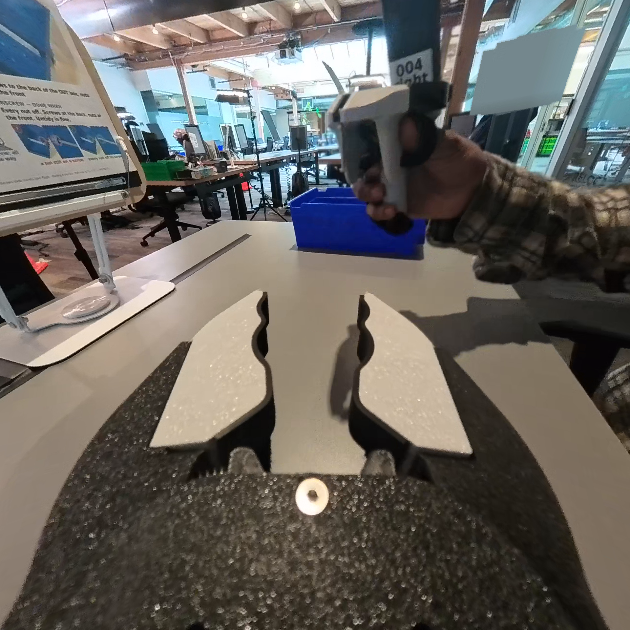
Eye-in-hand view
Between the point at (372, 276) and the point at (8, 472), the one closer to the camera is the point at (8, 472).
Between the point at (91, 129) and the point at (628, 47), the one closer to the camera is the point at (91, 129).
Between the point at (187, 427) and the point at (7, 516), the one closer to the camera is the point at (187, 427).
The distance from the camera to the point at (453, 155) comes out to 246 mm.
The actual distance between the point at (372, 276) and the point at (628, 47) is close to 4453 mm.
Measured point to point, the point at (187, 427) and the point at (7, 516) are 254 mm apart.
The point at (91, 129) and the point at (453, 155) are 473 mm apart.
